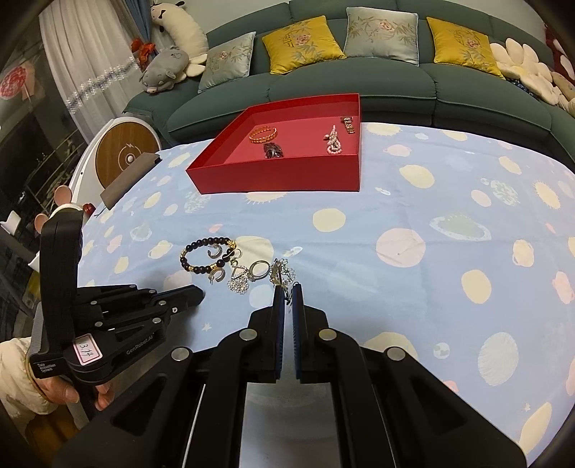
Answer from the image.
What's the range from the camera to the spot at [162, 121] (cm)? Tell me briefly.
The spot at [162, 121] sits about 108.7 centimetres away.

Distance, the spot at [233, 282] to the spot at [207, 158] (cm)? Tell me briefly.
Best guess: 22.4 centimetres.

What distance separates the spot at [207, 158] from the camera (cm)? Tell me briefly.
Maybe 33.2 centimetres.

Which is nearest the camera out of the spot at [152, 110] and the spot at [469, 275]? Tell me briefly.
The spot at [469, 275] is closer.

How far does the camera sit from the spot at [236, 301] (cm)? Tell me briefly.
Roughly 19.4 centimetres from the viewpoint.

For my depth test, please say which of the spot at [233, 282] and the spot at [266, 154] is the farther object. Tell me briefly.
The spot at [266, 154], I'd say.

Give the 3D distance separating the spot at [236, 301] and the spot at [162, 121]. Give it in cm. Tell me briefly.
I get 138.0 centimetres.

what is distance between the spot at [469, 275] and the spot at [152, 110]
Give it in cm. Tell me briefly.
About 155.5 centimetres, straight-line.

